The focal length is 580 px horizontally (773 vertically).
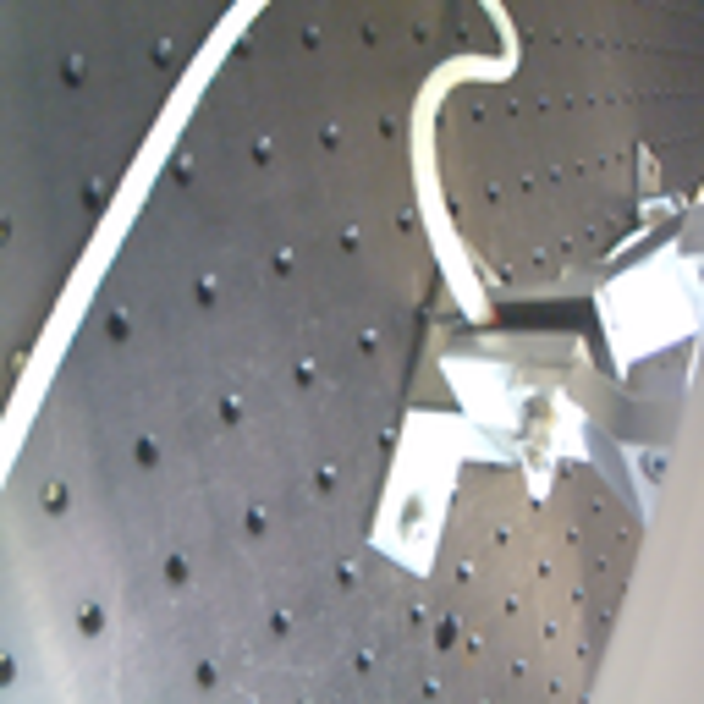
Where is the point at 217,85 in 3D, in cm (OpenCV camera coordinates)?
(-3.4, -5.2, 14.2)

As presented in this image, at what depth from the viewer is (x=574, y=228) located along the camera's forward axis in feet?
0.797

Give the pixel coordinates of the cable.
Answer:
[437,195]

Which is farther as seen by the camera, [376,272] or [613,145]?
[613,145]

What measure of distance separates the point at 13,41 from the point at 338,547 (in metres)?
0.131

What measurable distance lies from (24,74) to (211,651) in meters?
0.114

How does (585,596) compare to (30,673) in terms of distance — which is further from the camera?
(585,596)

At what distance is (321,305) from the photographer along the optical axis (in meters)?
0.161

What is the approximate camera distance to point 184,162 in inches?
5.37

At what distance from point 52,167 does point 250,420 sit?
0.068 metres

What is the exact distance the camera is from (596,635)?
0.252 m

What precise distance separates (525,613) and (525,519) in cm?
2.9

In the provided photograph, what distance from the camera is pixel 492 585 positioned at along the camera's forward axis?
0.203 m

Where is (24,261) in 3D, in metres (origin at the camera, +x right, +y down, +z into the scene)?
(-0.071, -0.015, 0.113)

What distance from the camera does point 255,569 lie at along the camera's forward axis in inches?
5.76

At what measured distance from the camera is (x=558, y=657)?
0.231 metres

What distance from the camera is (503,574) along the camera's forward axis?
0.207 metres
